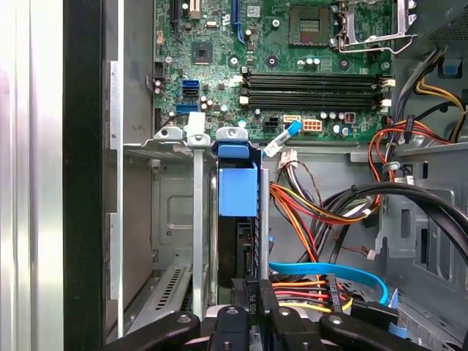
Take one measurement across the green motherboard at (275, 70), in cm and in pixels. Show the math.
True size ≈ 24.4 cm
Edge pixels: (154, 69), (390, 71)
Apparent size = √((390 - 154)² + (71 - 69)²) = 236 px
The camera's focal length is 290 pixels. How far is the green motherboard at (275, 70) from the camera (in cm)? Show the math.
Depth = focal length × true size / apparent size = 290 × 24.4 / 236 = 30.0 cm
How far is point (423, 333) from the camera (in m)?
0.203
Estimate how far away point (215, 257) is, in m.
0.164
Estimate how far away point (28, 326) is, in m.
0.140
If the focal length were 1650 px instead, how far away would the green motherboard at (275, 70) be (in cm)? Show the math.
Depth = focal length × true size / apparent size = 1650 × 24.4 / 236 = 170.6 cm
